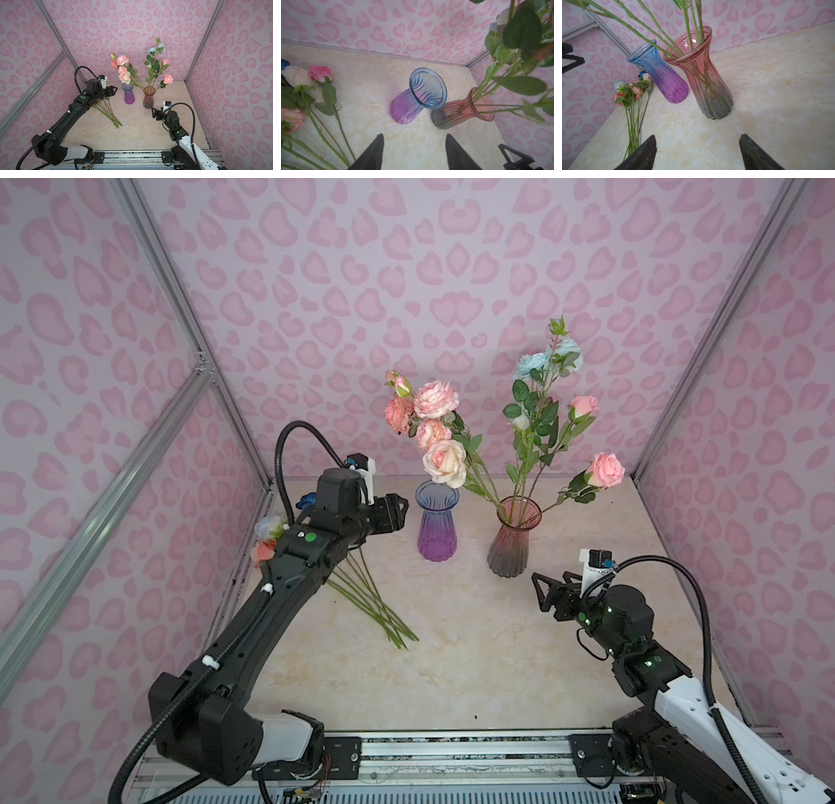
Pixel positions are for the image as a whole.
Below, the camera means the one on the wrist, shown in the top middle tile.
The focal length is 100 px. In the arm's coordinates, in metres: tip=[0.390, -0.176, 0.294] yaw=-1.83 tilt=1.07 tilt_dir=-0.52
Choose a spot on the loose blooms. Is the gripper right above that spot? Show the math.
Loose blooms: at (320, 72)
Where the gripper would land: (378, 144)
Error right in the image ≈ -0.211 m
Error up in the image ≈ 0.178 m
Image right, in the arm's axes = (cos(yaw), sin(yaw)) = (cos(-1.83), sin(-1.83)) = (-0.256, -0.967)
Image up, in the arm's axes = (-sin(yaw), cos(yaw)) = (0.967, -0.256)
Move = error right · image right + error up · image up = -0.211 · (-0.256, -0.967) + 0.178 · (0.967, -0.256) = (0.226, 0.158) m
New position = tip + move = (0.390, -0.176) + (0.226, 0.158) = (0.616, -0.018) m
Distance to move = √(0.226² + 0.158²) = 0.276 m
Lined up (within 0.02 m)? 0.276 ≥ 0.02, so no
